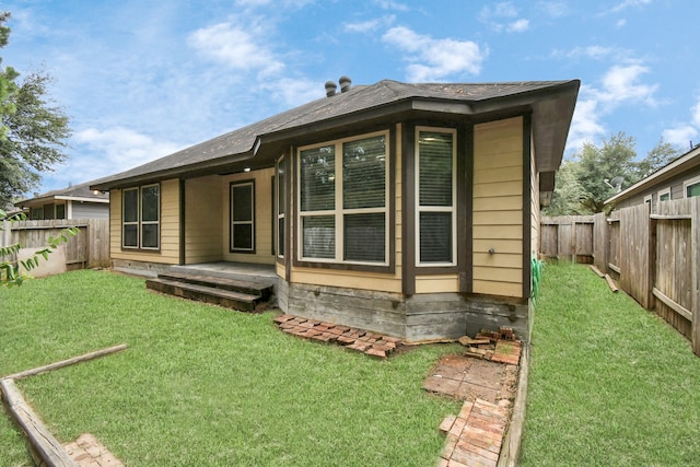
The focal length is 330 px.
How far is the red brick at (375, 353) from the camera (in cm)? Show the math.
Edges: (364, 351), (386, 356)
Actual size ≈ 25.1 cm
Size in the image = √((386 − 364)² + (356 − 351)²) = 23 px
Distance = focal length × actual size / size in the image = 330 × 25.1 / 23 = 360.1 cm
